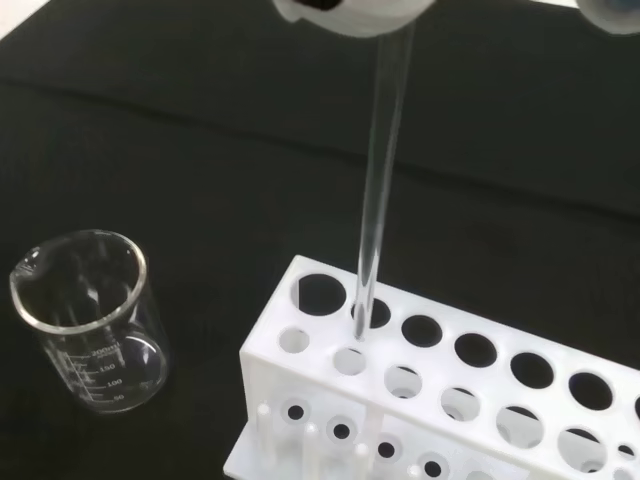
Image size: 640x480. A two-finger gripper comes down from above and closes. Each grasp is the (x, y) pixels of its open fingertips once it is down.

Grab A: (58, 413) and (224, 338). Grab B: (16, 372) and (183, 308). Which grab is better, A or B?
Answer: B

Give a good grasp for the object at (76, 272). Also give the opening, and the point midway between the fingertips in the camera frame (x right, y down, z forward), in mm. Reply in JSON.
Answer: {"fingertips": [[9, 342], [169, 278]], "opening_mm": 89, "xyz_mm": [-129, 39, 346]}

